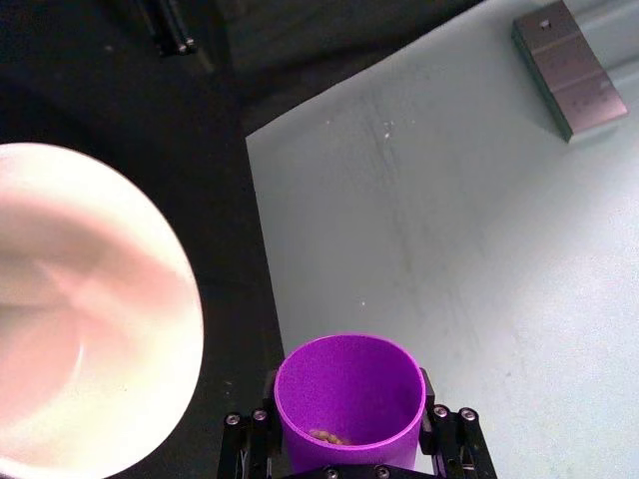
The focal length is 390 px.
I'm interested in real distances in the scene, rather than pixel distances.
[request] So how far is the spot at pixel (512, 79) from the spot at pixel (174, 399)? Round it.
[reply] Somewhere around 0.81 m.
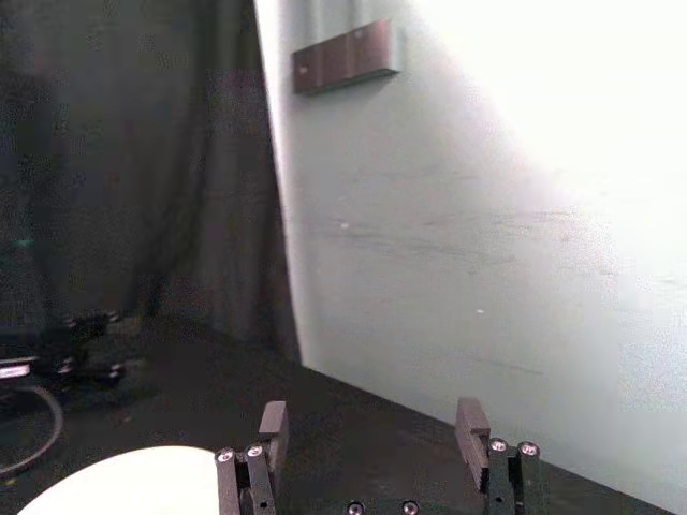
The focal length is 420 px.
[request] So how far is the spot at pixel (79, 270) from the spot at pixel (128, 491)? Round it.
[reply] Somewhere around 0.65 m.
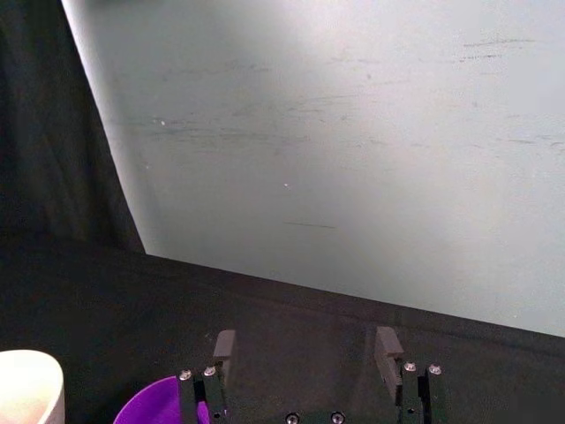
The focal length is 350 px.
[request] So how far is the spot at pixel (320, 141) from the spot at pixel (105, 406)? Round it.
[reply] Somewhere around 0.54 m.
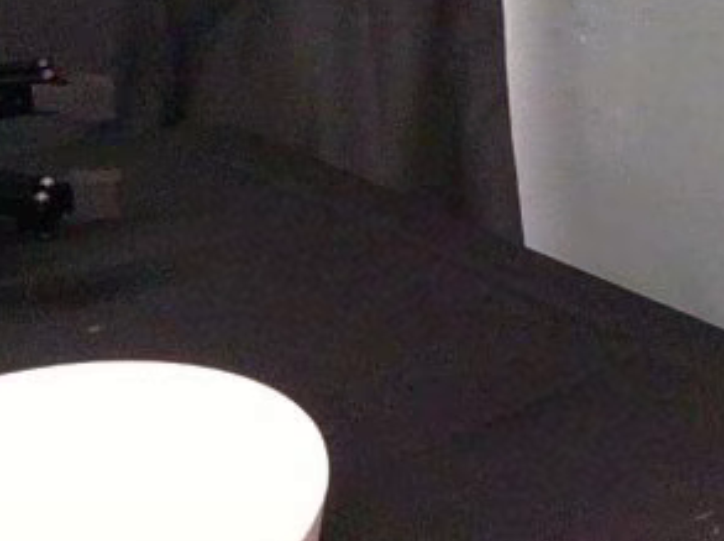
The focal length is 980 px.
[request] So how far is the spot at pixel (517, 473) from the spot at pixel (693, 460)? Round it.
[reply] Somewhere around 0.07 m.
